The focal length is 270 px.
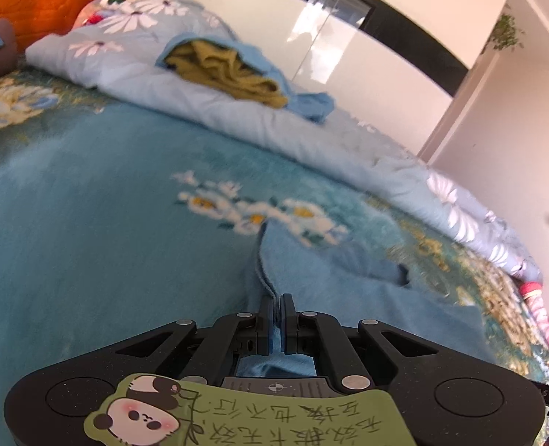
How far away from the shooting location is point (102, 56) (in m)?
0.38

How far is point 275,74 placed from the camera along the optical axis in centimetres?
54.4

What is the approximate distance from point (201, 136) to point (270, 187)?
0.14 meters

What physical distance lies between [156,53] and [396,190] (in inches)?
24.12

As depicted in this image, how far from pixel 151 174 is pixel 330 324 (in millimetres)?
262

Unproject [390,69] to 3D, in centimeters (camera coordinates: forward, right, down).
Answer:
(142.9, 72.3, -97.9)

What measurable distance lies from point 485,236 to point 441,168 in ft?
9.11

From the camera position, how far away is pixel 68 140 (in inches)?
10.17

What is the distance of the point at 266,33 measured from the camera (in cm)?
132.6

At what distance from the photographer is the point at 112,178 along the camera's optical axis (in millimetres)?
246

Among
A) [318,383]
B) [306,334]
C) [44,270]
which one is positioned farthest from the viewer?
[44,270]

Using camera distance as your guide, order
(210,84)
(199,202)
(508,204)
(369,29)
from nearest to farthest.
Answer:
(199,202)
(210,84)
(369,29)
(508,204)

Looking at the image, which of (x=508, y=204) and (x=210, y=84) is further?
(x=508, y=204)

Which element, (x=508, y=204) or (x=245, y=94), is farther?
(x=508, y=204)

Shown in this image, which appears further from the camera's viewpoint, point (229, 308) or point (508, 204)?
point (508, 204)

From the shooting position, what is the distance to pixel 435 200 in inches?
21.39

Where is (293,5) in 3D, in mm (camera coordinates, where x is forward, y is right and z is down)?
(1223, 107, -1267)

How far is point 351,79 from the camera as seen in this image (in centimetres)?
148.7

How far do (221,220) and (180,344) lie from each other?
201 mm

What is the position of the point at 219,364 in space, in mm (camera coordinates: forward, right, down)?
(66, -15, 38)

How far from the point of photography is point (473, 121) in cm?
247.5

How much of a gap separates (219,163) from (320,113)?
0.40 meters

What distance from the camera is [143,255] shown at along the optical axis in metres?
0.20
